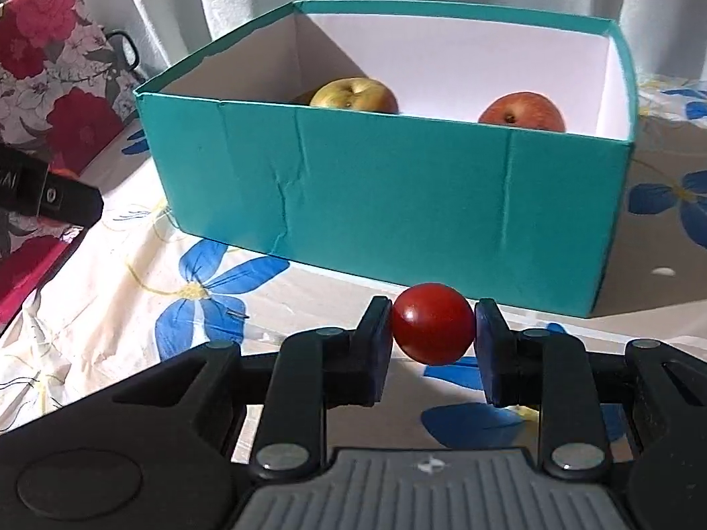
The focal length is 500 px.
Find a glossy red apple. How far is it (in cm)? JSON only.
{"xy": [526, 109], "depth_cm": 34.5}
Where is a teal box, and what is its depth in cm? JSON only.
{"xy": [417, 195], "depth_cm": 24.3}
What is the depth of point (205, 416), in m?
0.065
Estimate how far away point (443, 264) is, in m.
0.266
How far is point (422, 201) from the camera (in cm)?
24.4
